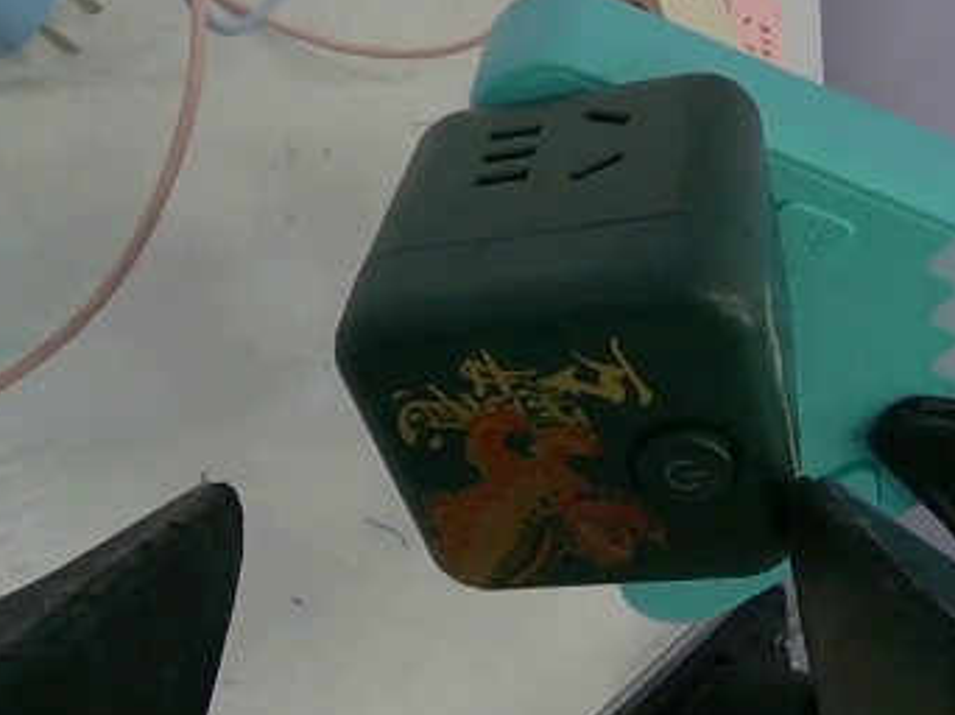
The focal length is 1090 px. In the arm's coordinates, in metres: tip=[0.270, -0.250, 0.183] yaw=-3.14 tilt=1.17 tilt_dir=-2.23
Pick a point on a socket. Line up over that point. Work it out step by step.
Socket: at (573, 333)
Where the gripper would land: (516, 493)
Gap right in the picture: about -0.011 m (as if seen from straight overhead; perspective puts the point's pixel right of the landing spot)
Gap up in the picture: about 0.022 m
Picture right, in the arm's axes = (cos(yaw), sin(yaw)) = (cos(-3.14), sin(-3.14)) = (-1.000, -0.002)
Picture up, in the arm's axes = (-sin(yaw), cos(yaw)) = (0.002, -1.000)
Move = gap right * picture right + gap up * picture up = -0.011 * (-1.000, -0.002) + 0.022 * (0.002, -1.000) = (0.011, -0.022) m
Target = tip + move = (0.270, -0.250) + (0.011, -0.022) = (0.281, -0.272) m
Length of the move = sqrt(0.011^2 + (-0.022)^2) = 0.025 m
Already lined up (within 0.02 m)? 0.025 >= 0.02, so no
